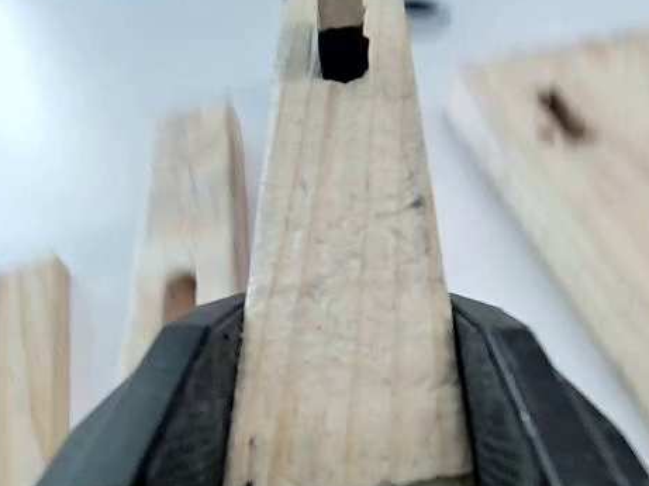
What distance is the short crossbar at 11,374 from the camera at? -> About 143 millimeters
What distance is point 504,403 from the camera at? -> About 59 millimeters
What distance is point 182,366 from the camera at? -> About 64 millimeters
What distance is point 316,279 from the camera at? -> About 89 millimeters
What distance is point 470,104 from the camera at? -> About 200 millimeters
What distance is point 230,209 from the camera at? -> About 170 millimeters
